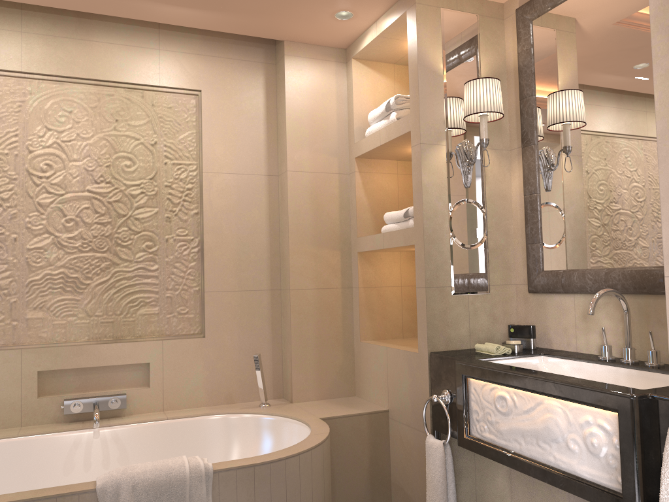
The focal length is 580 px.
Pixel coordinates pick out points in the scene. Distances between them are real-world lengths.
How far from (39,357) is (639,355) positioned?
8.52ft

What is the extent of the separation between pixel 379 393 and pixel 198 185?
1448 mm

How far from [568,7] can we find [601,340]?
4.51 feet

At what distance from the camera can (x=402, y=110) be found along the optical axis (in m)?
2.87

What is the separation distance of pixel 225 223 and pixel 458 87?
139 centimetres

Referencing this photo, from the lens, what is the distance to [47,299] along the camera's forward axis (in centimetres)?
280

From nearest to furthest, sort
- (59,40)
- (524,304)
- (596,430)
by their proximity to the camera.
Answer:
(596,430) → (524,304) → (59,40)

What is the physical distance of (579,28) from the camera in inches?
92.8

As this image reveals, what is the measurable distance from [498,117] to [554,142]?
0.27m

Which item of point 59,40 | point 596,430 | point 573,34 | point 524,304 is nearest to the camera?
point 596,430

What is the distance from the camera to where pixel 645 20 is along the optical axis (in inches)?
81.7

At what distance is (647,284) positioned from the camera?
80.8 inches

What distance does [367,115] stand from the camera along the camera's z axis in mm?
3255

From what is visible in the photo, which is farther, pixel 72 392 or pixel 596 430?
pixel 72 392

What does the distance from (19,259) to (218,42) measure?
5.01 feet

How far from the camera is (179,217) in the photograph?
3.06 m

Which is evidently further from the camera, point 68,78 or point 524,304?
point 68,78

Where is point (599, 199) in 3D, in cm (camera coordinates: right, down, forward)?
(104, -20, 227)

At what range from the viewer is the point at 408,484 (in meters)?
2.68

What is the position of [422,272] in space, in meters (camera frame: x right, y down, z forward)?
(0.39, 0.09, 2.57)

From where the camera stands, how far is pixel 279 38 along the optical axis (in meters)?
3.15

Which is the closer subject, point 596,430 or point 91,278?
point 596,430

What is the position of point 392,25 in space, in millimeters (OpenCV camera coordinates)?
(283, -1104, 2834)
